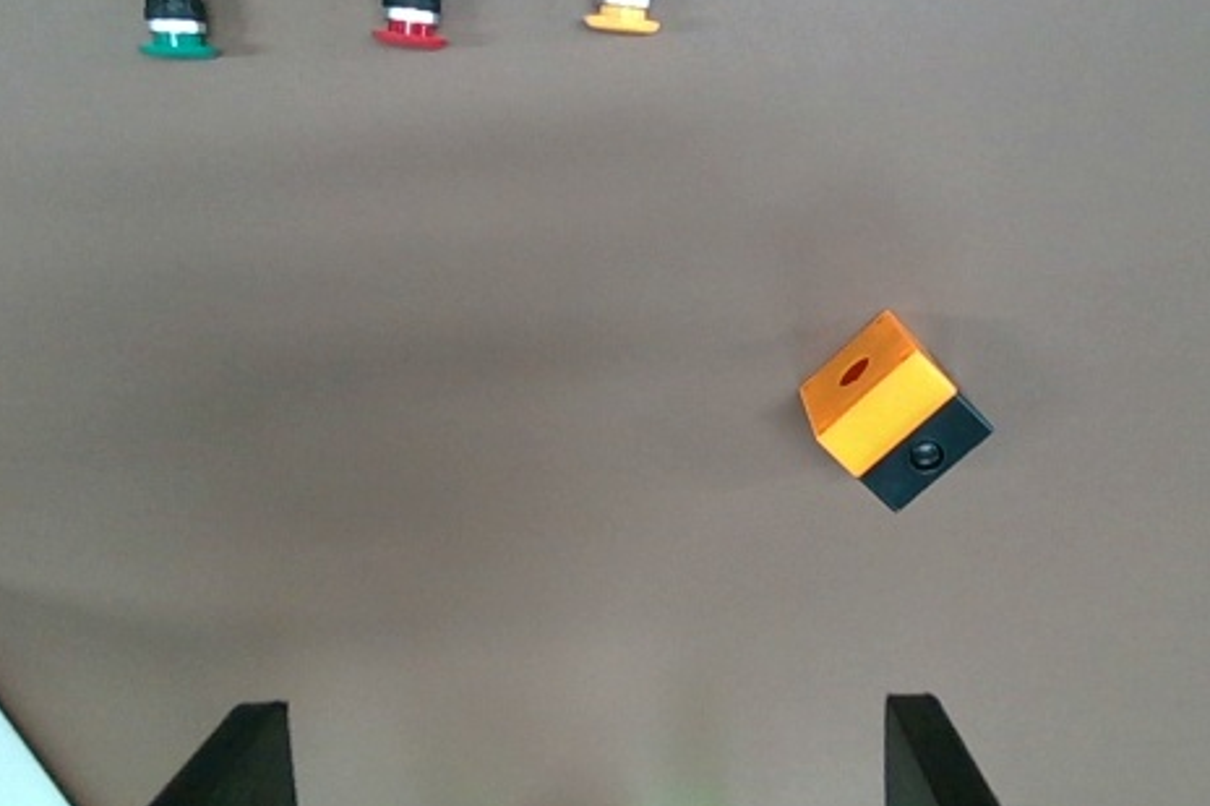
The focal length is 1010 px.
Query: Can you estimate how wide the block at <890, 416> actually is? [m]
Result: 0.071
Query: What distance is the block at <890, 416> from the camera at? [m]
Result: 0.533
